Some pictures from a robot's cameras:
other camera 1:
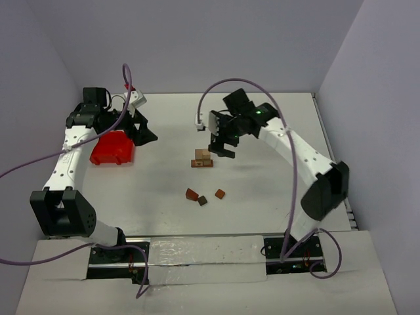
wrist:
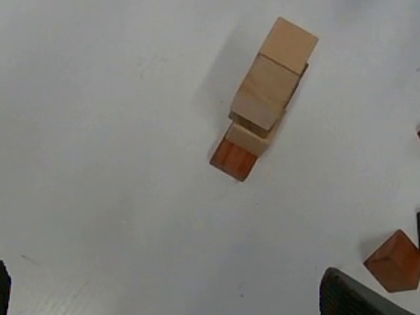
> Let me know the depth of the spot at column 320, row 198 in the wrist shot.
approximately 41.5 cm
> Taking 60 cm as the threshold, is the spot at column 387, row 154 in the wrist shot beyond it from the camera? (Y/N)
N
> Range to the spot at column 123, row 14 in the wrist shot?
approximately 44.0 cm
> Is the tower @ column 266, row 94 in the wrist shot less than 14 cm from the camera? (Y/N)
N
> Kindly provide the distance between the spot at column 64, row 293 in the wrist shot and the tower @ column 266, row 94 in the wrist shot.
approximately 19.3 cm
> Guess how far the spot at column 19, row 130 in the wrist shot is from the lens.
approximately 39.8 cm
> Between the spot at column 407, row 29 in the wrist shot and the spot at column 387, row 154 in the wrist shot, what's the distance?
approximately 11.5 cm
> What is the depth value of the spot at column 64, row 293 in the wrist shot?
approximately 36.6 cm
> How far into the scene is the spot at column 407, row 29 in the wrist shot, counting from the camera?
approximately 47.3 cm
